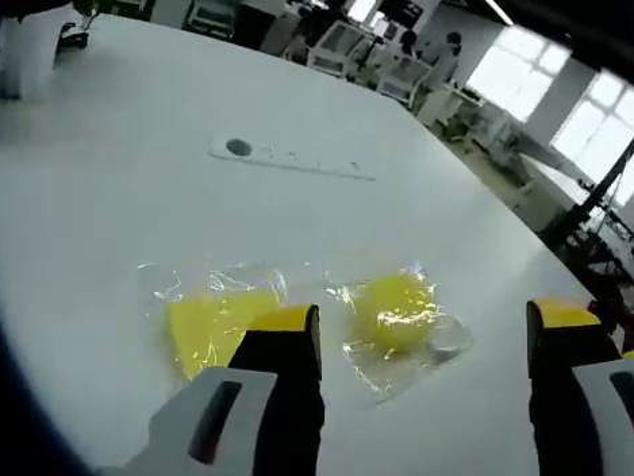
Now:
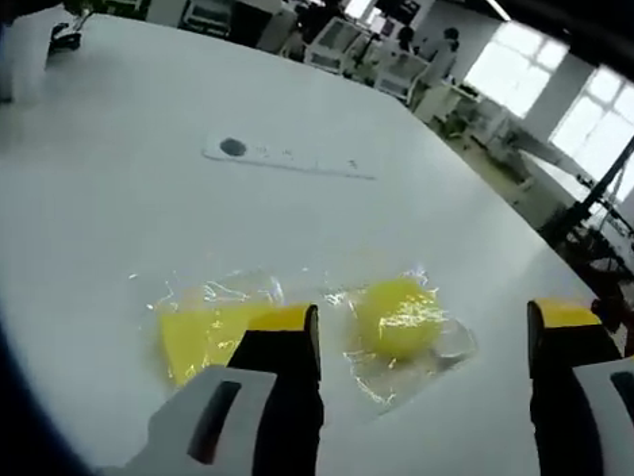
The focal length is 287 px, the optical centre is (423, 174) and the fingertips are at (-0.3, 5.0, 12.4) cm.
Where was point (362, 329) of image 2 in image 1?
[361, 321]
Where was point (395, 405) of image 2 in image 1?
[392, 395]
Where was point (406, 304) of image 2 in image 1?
[404, 299]
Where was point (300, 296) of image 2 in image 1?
[302, 292]
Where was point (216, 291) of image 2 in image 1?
[222, 281]
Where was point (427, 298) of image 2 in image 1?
[425, 293]
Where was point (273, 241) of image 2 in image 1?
[277, 237]
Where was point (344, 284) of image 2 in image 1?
[345, 279]
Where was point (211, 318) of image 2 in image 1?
[218, 306]
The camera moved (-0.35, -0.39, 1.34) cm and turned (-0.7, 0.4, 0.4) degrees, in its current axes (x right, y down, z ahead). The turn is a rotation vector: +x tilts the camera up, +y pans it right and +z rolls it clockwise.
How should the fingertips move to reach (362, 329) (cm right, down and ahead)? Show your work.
In image 1: (361, 321)
Lens distortion: too large to triangulate
Depth: about 21.9 cm
Right of the camera: about -5.3 cm
Down from the camera: about 13.5 cm
Offset = (right, down, depth) - fingertips = (-5.3, 13.5, 21.9) - (-0.3, 5.0, 12.4) = (-5.0, 8.5, 9.5) cm
If I closed now, would that point be between the fingertips? no
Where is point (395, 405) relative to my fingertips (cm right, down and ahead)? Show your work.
In image 1: (392, 395)
Lens distortion: too large to triangulate
Depth: about 18.4 cm
Right of the camera: about -2.4 cm
Down from the camera: about 19.6 cm
Offset = (right, down, depth) - fingertips = (-2.4, 19.6, 18.4) - (-0.3, 5.0, 12.4) = (-2.1, 14.6, 6.0) cm
If I closed now, would that point be between the fingertips? no
